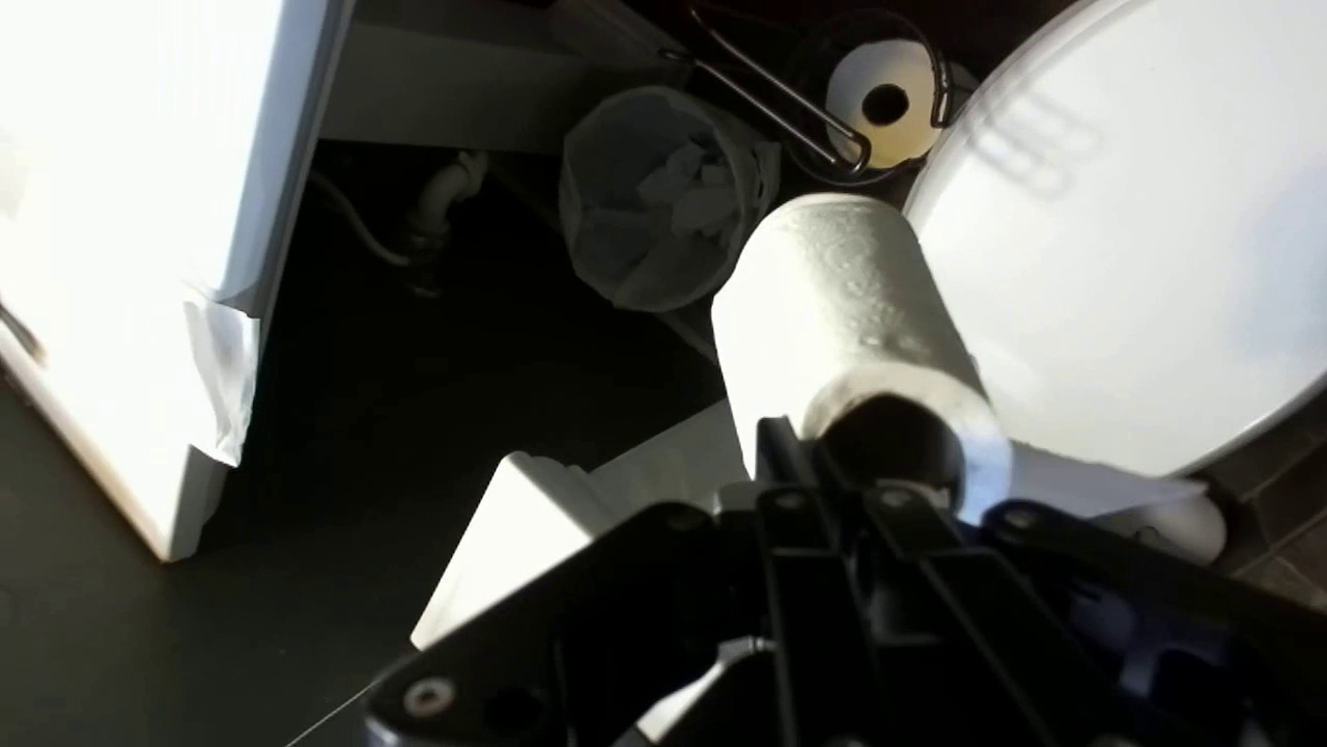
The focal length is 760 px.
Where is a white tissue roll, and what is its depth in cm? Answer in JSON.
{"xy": [886, 63], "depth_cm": 79.1}
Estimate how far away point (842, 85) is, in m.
0.827
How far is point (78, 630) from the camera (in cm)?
49.8
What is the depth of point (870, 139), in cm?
82.3
